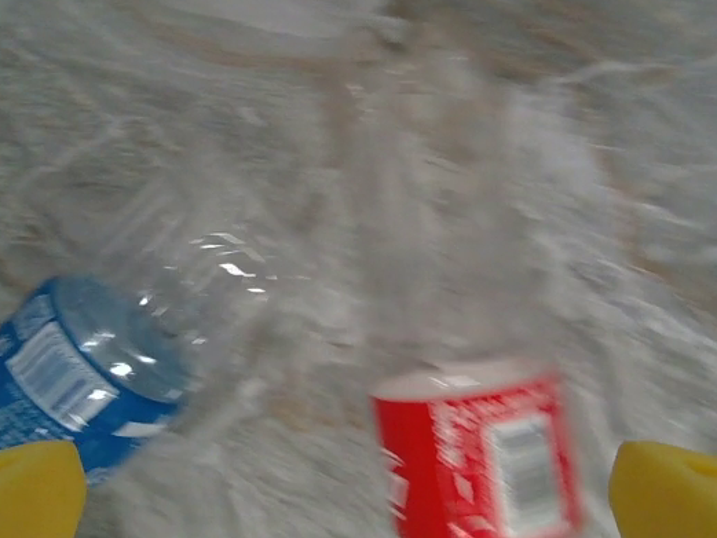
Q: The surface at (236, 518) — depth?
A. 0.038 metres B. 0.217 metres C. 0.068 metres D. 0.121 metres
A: B.
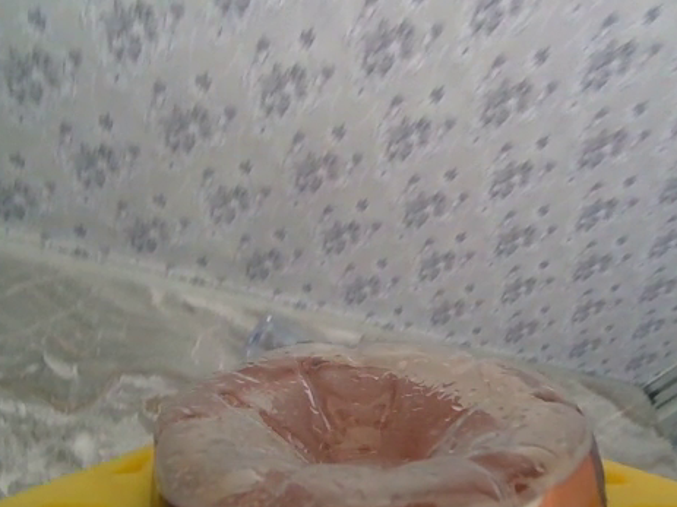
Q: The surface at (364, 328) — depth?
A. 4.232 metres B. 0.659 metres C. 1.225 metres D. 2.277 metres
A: B.
